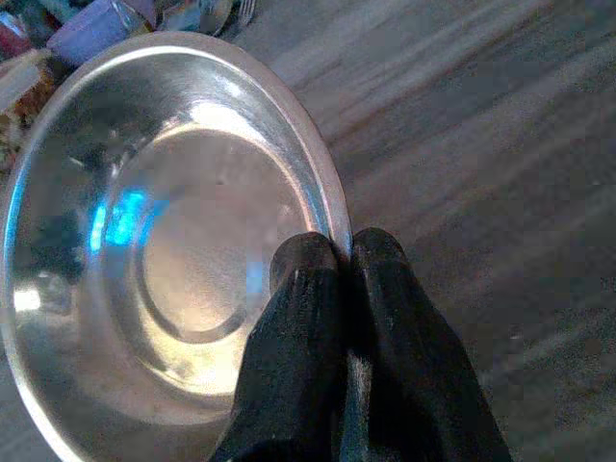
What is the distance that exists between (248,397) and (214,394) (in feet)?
0.301

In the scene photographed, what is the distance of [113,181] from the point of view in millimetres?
158

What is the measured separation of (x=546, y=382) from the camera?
9.4 cm

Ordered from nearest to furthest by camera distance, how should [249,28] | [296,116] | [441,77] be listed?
1. [296,116]
2. [441,77]
3. [249,28]

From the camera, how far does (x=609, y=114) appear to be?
0.427ft

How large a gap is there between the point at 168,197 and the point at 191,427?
85 millimetres

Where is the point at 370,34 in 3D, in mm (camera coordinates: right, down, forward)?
(39, -115, 236)

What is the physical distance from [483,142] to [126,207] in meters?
0.143

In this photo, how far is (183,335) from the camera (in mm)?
147

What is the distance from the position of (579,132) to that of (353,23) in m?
0.171

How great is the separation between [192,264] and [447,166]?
10.4 cm

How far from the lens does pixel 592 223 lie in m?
0.112

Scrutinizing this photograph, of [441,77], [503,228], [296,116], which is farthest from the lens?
[441,77]

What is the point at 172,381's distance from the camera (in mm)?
144

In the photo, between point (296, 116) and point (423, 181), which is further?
point (423, 181)

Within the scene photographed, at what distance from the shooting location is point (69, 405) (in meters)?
0.138

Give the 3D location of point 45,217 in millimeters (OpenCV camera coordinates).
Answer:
(-103, -3, 154)

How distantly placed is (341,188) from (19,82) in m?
0.441

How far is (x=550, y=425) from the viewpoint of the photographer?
8.9 centimetres

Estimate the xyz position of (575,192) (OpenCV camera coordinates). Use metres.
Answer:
(0.083, -0.010, 0.120)

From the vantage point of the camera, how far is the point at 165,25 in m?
0.426

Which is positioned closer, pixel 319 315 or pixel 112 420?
pixel 319 315

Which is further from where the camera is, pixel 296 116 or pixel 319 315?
pixel 296 116
